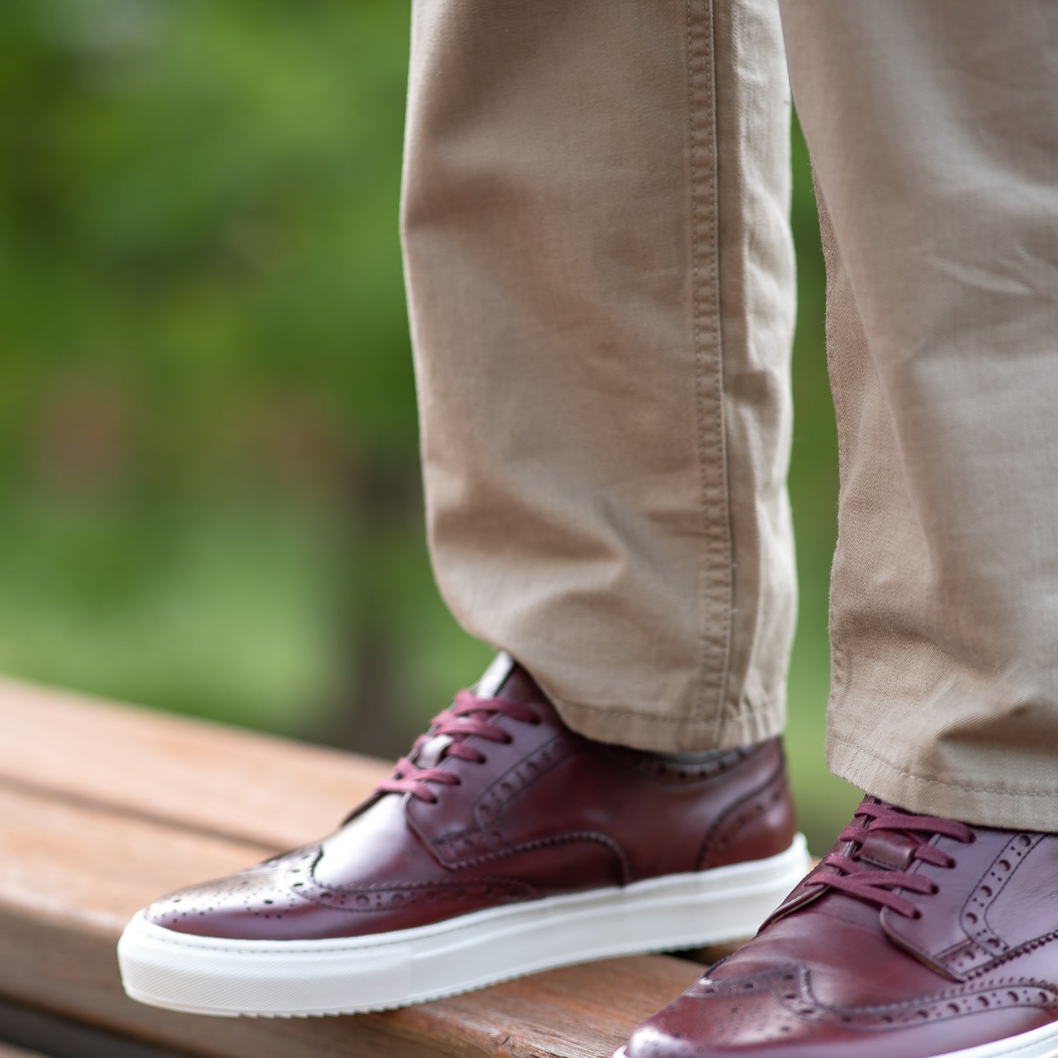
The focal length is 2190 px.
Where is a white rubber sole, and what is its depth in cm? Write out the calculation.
Pixel: (448, 945)
Opposite edges: (128, 992), (804, 872)
Apparent size = sqrt((804 - 128)^2 + (992 - 872)^2) = 687 px
Physical size: about 26.3 cm
Distance = focal length * physical size / apparent size = 2190 * 26.3 / 687 = 83.8 cm
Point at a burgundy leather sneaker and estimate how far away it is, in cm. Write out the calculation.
Pixel: (484, 869)
Opposite edges: (123, 958), (788, 791)
Apparent size = sqrt((788 - 123)^2 + (958 - 791)^2) = 686 px
Physical size: about 26.7 cm
Distance = focal length * physical size / apparent size = 2190 * 26.7 / 686 = 85.2 cm
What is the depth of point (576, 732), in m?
0.864
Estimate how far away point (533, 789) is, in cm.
85.4
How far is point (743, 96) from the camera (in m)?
0.802
